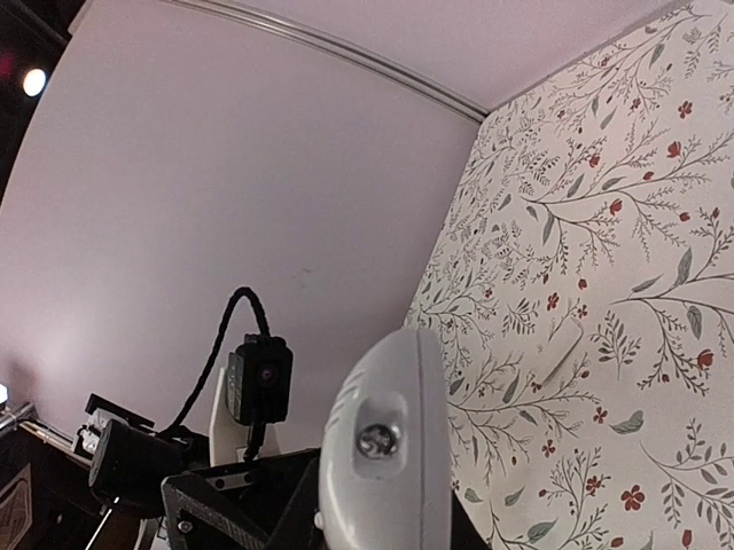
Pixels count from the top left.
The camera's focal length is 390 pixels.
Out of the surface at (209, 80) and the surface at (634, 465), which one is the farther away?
the surface at (209, 80)
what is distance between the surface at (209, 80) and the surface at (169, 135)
137 mm
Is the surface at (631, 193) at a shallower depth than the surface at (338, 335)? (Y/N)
Y
